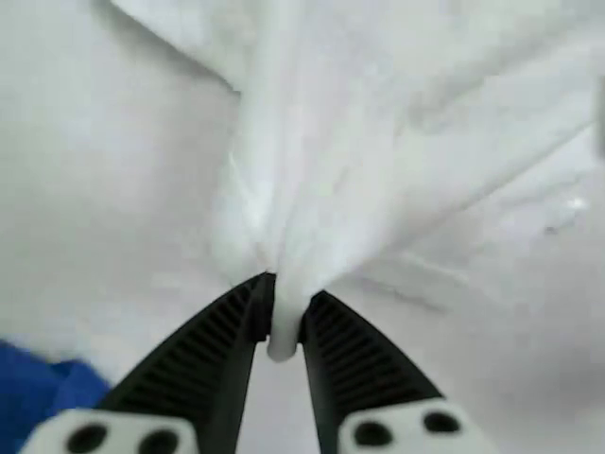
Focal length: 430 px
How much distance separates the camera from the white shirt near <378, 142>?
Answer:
I'd estimate 15.0 cm.
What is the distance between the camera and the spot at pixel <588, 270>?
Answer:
The spot at pixel <588, 270> sits about 17.1 cm away.
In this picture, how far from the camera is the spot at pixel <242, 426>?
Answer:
20.9 cm, roughly.
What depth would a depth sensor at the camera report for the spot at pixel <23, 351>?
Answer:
Somewhere near 18.7 cm.
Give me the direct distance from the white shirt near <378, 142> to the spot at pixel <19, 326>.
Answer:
~16.8 cm
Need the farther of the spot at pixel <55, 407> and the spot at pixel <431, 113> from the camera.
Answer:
The spot at pixel <55, 407>, by depth.
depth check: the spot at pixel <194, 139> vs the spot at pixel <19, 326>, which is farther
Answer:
The spot at pixel <19, 326>, I'd say.
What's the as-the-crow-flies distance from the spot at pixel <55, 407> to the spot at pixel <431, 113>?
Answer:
About 18.6 cm apart.
